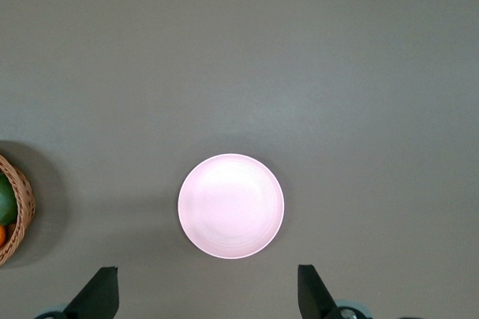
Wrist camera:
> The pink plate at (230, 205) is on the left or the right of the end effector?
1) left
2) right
2
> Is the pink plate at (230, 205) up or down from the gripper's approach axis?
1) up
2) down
2
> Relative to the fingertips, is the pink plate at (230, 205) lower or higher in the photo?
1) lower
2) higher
2
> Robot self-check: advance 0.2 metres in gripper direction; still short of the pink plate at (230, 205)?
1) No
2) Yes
2
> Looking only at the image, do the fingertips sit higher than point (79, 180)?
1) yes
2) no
2
